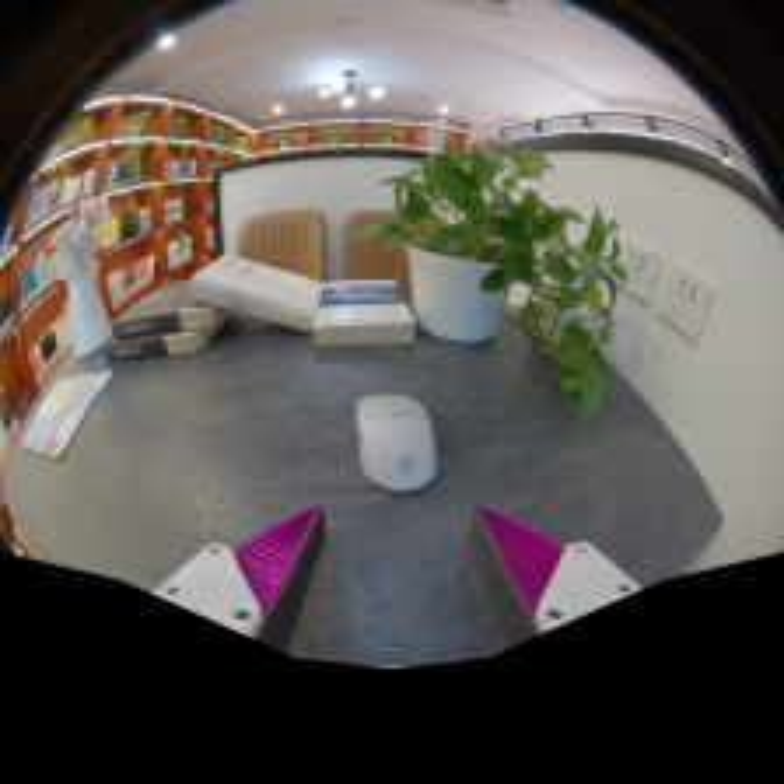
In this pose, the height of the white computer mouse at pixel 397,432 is 39 mm.
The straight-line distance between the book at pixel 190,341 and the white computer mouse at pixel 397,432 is 353 mm.
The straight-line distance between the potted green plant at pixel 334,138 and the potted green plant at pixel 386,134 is 766 mm.
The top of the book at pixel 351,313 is 33 mm above the table.
